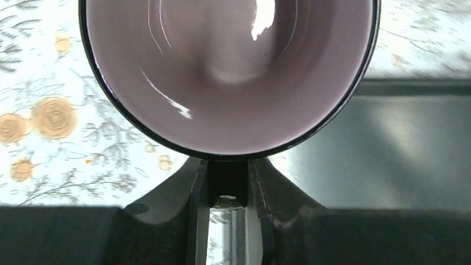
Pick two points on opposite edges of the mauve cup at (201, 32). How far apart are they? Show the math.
Physical span ≈ 8.5 cm
Edges: (82, 32), (376, 32)
Span in the image = 376 - 82 = 294 px
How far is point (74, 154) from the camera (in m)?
0.288
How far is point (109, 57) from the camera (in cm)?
9.6
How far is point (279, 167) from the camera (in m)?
0.296
